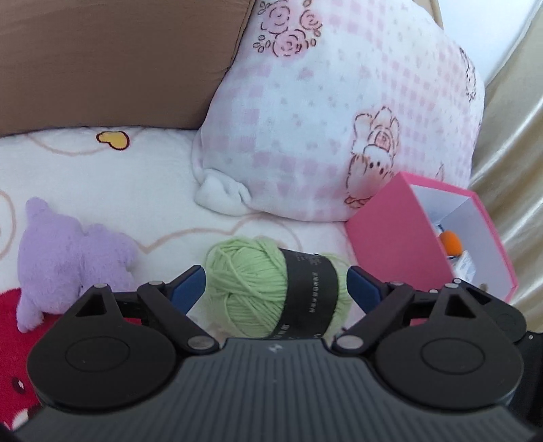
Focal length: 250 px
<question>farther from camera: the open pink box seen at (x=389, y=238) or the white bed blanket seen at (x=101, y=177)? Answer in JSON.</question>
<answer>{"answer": "open pink box"}</answer>
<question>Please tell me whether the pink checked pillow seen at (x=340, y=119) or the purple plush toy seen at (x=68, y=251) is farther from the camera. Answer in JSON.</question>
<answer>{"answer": "pink checked pillow"}</answer>
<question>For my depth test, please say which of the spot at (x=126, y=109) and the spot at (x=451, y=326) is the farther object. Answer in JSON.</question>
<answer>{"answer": "spot at (x=126, y=109)"}</answer>
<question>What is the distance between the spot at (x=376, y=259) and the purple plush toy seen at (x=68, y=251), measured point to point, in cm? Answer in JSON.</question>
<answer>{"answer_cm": 29.4}</answer>
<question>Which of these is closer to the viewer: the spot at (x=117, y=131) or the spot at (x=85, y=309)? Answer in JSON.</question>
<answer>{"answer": "spot at (x=85, y=309)"}</answer>
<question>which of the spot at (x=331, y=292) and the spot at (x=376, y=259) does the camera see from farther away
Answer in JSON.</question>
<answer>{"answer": "spot at (x=376, y=259)"}</answer>
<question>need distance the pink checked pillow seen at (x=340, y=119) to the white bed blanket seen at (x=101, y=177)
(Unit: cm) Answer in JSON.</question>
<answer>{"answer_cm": 25.4}</answer>
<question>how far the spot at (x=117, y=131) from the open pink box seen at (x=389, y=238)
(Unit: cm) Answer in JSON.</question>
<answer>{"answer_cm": 32.5}</answer>
